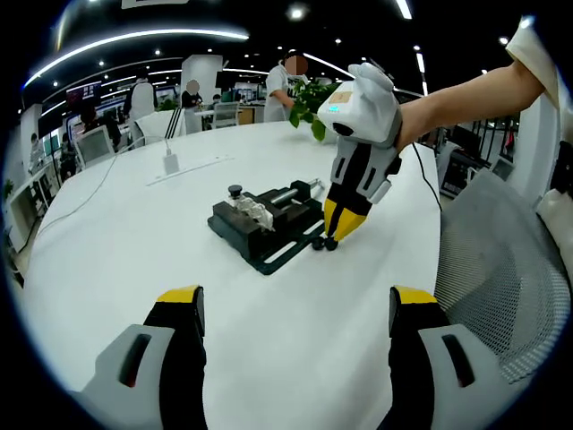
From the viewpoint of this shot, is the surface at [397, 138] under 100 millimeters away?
No
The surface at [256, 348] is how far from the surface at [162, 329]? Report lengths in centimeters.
10.5 centimeters
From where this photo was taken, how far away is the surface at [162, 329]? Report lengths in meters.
0.054 meters
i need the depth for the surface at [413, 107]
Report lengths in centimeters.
17.4 centimeters
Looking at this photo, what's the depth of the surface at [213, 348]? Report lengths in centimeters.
12.1 centimeters
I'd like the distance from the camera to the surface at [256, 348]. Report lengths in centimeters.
12.8 centimeters
